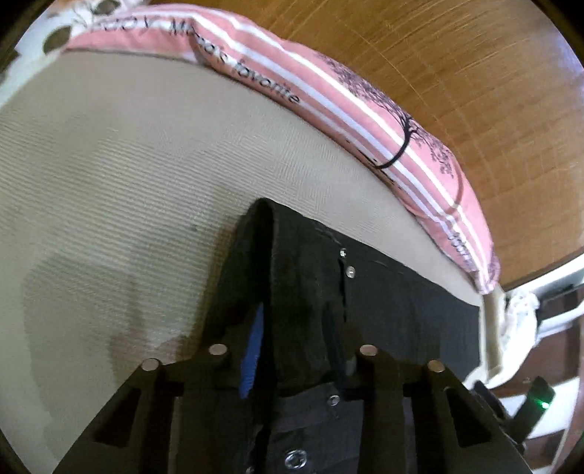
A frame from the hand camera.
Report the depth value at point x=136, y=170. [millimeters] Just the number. 113
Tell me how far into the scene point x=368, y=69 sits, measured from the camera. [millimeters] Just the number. 297
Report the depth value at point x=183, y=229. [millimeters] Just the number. 122
